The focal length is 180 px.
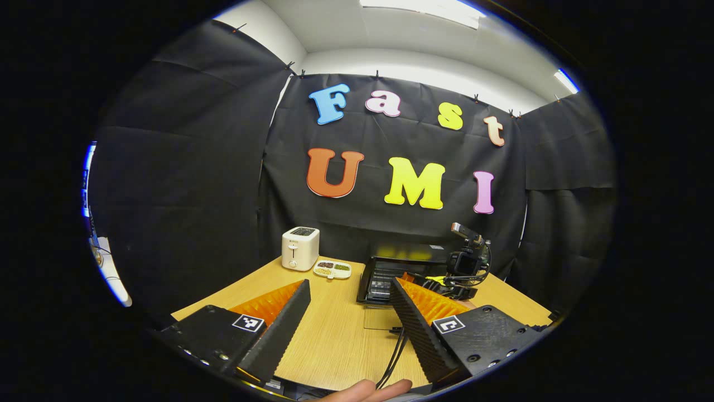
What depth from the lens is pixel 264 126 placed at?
80.4 centimetres

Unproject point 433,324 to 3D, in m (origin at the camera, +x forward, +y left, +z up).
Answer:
(0.065, -0.040, -0.069)

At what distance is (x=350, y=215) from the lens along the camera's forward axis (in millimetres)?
906

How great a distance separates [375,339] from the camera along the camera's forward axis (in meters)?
0.293

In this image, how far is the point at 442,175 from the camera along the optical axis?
879 millimetres

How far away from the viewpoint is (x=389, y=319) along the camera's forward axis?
376 mm

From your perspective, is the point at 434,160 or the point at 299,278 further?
the point at 434,160

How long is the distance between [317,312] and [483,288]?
2.069 ft

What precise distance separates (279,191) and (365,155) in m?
0.508

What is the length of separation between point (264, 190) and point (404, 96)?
41.41 inches

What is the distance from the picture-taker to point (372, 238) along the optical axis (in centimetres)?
89.4

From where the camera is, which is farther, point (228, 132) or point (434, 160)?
point (434, 160)

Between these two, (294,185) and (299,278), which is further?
(294,185)

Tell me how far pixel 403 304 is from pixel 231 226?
89.0 cm

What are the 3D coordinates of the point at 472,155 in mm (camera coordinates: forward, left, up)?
(857, -698, 338)

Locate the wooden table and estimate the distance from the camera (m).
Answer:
(334, 335), 0.295 m

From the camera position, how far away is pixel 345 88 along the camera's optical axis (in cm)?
91.1

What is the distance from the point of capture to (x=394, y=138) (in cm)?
90.2
